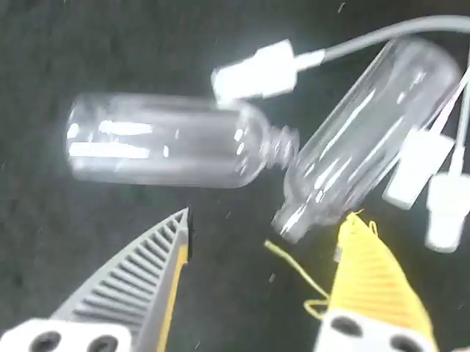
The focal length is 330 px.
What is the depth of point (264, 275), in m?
0.211
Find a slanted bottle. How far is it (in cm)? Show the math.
Location: (366, 139)
Endpoints: (280, 233), (439, 47)
Span in pixels = sqrt((439 - 280)^2 + (233 - 47)^2) = 245 px
Actual span: about 14.1 cm
Distance = focal length * actual span / span in pixels = 330 * 14.1 / 245 = 19.0 cm
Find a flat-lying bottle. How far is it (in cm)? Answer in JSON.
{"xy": [168, 139], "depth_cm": 17.1}
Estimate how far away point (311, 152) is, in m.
0.193
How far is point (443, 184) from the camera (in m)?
0.197
